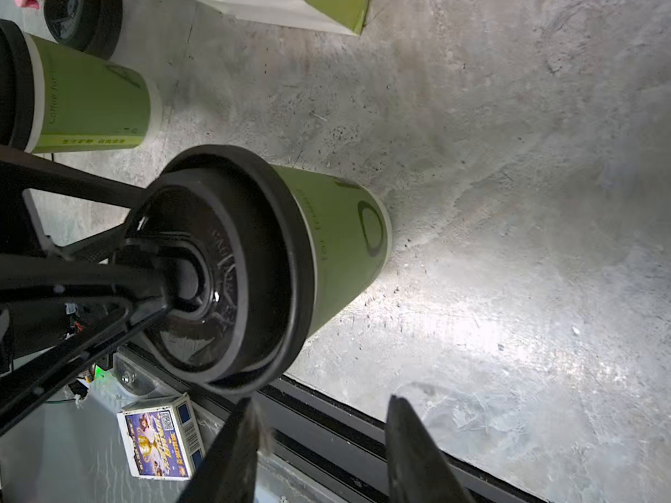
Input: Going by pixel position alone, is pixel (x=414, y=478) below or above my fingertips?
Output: below
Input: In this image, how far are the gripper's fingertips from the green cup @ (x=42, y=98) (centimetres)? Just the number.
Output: 26.6
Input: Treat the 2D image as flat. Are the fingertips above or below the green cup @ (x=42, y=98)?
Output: below
